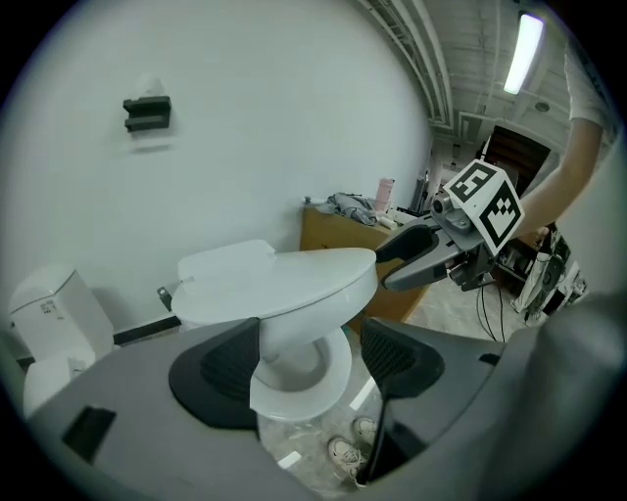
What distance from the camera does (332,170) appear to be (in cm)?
98.7

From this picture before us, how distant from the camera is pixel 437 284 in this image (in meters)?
1.405

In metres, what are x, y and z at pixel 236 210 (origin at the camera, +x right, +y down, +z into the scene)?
(-0.379, -0.191, 0.686)

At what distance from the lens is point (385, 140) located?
126.0 cm

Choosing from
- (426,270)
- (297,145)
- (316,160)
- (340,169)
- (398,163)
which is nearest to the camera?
(426,270)

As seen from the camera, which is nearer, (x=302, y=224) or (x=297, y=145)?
(x=297, y=145)

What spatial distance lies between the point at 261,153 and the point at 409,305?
1024mm

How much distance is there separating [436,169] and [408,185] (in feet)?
5.922

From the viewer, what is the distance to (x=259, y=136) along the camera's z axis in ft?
1.914

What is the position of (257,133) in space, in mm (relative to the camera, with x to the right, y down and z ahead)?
(-258, -546, 571)

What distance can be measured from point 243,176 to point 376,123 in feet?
4.313

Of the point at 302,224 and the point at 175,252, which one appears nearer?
the point at 175,252

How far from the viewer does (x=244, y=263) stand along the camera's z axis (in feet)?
1.813

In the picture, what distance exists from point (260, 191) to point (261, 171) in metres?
0.101

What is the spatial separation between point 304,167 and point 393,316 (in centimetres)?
97.6

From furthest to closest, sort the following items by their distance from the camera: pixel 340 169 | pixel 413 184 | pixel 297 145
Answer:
pixel 413 184 > pixel 340 169 > pixel 297 145

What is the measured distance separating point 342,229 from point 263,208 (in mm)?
448

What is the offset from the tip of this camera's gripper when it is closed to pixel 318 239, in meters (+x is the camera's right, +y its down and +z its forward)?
(0.037, -0.112, 0.813)

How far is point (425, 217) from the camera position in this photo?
0.639 ft

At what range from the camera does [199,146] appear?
44.4 centimetres

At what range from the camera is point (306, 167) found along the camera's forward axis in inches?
33.06

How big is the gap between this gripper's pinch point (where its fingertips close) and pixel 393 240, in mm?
171

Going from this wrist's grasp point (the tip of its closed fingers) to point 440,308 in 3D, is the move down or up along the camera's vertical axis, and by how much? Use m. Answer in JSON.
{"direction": "down", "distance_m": 0.511}

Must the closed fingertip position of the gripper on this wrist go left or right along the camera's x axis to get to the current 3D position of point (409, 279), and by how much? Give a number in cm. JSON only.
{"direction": "right", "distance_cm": 10.3}

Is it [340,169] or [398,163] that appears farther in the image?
[398,163]

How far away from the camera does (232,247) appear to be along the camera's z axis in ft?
2.070

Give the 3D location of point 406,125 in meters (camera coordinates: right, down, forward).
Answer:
(1.264, -1.652, 1.431)
